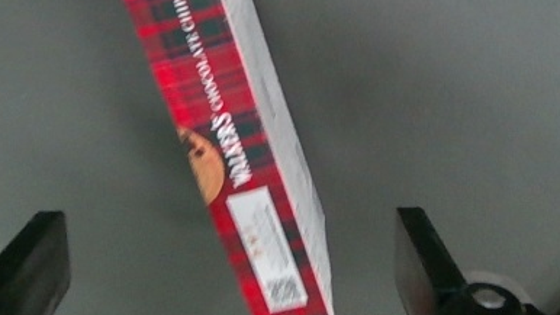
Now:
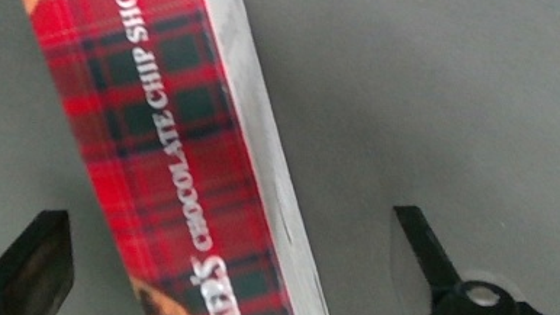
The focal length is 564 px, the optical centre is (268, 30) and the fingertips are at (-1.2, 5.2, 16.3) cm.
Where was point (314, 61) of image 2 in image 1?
[291, 3]
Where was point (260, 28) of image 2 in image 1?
out of view
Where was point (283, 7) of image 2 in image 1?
out of view
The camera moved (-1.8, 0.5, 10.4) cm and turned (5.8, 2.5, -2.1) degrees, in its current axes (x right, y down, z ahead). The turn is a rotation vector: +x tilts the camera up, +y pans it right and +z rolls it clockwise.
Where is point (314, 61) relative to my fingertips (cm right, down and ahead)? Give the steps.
Same point in image 1: (291, 3)
Lens distortion: small
Corrected for the turn = (291, 3) rotated by (-5.8, -2.5, 2.1) degrees = (266, 61)
Disparity in x = 266 - 314 = -48 px
Pixels from centre = 266 - 268 = -2 px
Depth = (focal length · move right - pixels from centre · move ahead) / disparity = (564 · (-1.8) - (-2) · 10.4) / (-48) = (-1015.2 - (-20.8)) / (-48) = -994.4 / (-48) = 20.7 cm
Right of the camera = (x - centre x) · depth / focal length = (314 - 268) · 20.7 / 564 = 1.7 cm
Down from the camera = (y - centre y) · depth / focal length = (61 - 30) · 20.7 / 564 = 1.1 cm
Offset = (right, down, depth) - fingertips = (1.7, 1.1, 20.7) - (-1.2, 5.2, 16.3) = (2.9, -4.1, 4.4) cm
Between the fingers? no
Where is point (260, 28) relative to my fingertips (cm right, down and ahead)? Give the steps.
Same point in image 1: out of view, so can't triangulate
Depth by eye ≈ 20.9 cm
Right of the camera = (x - centre x) · depth / focal length = (260 - 268) · 20.9 / 564 = -0.3 cm
Down from the camera = (y - centre y) · depth / focal length = (28 - 30) · 20.9 / 564 = -0.1 cm
Offset = (right, down, depth) - fingertips = (-0.3, -0.1, 20.9) - (-1.2, 5.2, 16.3) = (0.9, -5.3, 4.6) cm
Between the fingers? no
